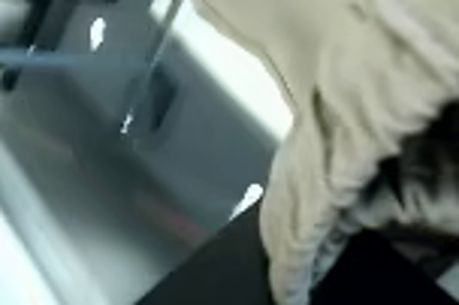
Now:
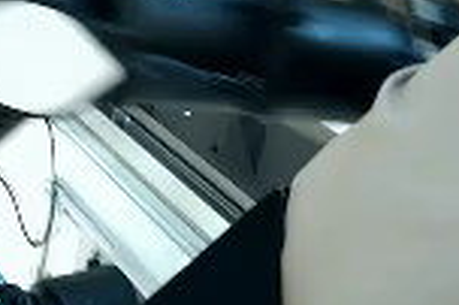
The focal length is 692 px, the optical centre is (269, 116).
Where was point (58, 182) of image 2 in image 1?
out of view
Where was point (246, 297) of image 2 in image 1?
on the gripper
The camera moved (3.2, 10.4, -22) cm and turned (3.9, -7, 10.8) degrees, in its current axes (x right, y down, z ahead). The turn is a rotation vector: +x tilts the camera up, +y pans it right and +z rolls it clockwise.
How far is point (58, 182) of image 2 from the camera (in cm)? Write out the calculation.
Match in image 1: out of view, so can't triangulate
Depth ≈ 79.9 cm
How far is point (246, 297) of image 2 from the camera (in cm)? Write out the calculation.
Match in image 1: it moves with the camera, so can't triangulate
Depth ≈ 11.0 cm
